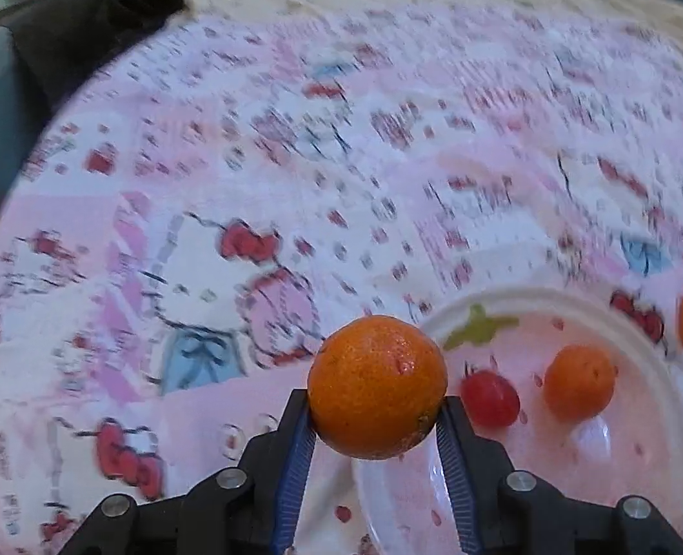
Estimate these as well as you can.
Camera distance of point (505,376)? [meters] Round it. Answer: approximately 0.21 meters
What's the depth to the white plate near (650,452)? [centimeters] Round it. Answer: approximately 16 centimeters
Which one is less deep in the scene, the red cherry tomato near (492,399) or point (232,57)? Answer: the red cherry tomato near (492,399)
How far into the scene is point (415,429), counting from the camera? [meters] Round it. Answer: approximately 0.10 meters
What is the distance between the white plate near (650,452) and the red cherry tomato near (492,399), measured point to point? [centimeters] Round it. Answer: approximately 11 centimeters
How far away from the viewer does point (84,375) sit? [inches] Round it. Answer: approximately 7 inches
